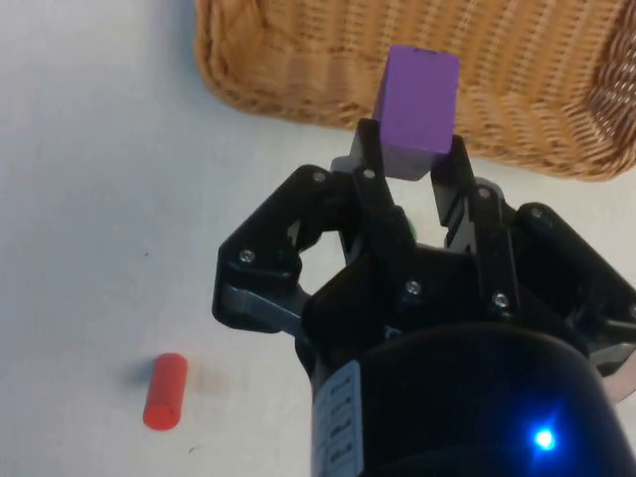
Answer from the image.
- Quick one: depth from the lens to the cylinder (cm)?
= 48.2
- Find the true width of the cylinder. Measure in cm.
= 2.8
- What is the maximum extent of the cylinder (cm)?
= 6.6
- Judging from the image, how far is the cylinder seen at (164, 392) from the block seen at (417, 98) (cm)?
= 35.1
